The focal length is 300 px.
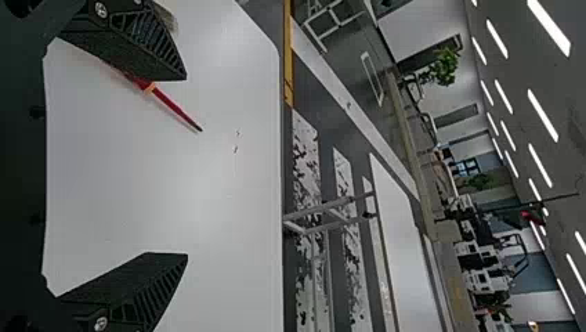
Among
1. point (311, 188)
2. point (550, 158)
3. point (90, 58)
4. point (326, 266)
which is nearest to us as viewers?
point (90, 58)

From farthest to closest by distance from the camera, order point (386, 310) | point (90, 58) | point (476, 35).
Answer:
point (476, 35), point (386, 310), point (90, 58)

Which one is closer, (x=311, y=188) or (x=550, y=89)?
(x=311, y=188)

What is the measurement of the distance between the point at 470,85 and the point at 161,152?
9.105 metres

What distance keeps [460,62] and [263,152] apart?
860.5cm

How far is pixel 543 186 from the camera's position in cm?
675.0

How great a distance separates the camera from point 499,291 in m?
7.287

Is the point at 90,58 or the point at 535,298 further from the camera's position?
the point at 535,298

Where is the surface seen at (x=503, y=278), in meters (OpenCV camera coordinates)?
(5.077, 2.813, 7.330)

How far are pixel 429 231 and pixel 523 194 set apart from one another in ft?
13.926

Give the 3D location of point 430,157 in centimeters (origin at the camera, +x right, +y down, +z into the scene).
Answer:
(310.5, -17.9, 700.2)

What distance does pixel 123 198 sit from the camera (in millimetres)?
358

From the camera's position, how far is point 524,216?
5.430 m

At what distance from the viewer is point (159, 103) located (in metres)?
0.451

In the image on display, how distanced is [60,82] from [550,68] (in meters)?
6.102

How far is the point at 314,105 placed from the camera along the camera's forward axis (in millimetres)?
3001

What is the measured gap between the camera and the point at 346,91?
13.663ft

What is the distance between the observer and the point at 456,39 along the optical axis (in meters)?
7.384

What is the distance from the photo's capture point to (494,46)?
6.414 meters

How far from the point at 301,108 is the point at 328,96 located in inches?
32.58

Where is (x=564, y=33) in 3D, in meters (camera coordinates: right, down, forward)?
(3.576, -1.753, 4.001)

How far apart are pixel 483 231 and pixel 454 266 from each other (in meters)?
2.385
